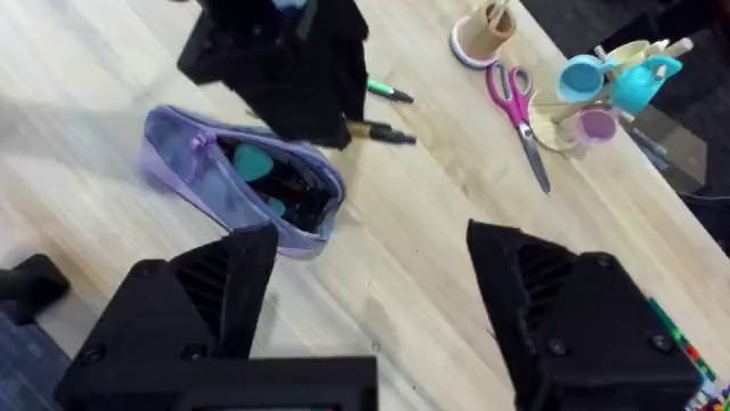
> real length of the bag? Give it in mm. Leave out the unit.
212
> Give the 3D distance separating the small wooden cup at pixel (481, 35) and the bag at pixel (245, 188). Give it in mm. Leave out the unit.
389
